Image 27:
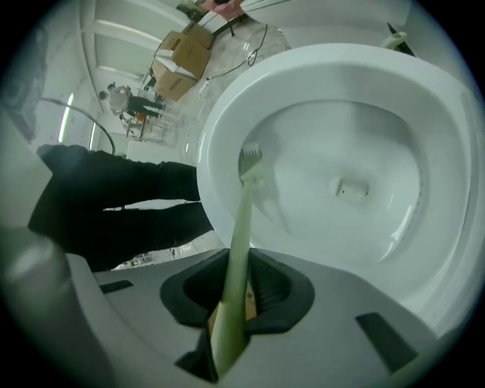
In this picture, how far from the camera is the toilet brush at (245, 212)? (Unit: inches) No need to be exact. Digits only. 5
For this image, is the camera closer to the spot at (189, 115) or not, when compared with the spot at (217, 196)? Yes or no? no
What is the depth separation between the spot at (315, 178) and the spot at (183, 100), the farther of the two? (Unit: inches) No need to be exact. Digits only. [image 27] 41
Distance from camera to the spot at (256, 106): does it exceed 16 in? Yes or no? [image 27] no
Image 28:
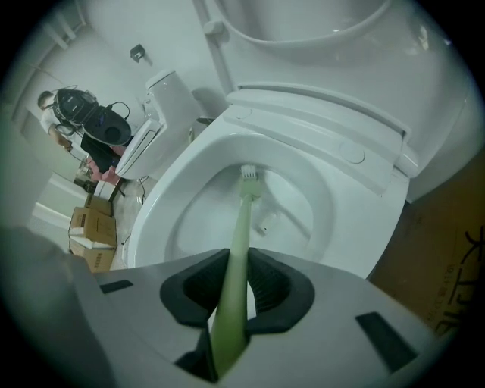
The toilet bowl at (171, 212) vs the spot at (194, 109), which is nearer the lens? toilet bowl at (171, 212)
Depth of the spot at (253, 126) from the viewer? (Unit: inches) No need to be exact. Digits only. 7
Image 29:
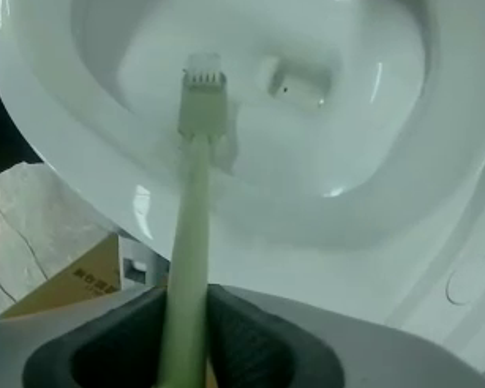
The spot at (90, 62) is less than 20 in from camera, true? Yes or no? yes
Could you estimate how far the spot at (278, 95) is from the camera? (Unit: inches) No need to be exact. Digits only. 13
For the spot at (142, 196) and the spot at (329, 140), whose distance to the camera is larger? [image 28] spot at (142, 196)
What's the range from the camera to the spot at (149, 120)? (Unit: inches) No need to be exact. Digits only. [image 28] 18
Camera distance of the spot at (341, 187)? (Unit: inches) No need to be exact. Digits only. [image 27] 10
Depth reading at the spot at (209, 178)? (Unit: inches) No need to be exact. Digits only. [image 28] 10
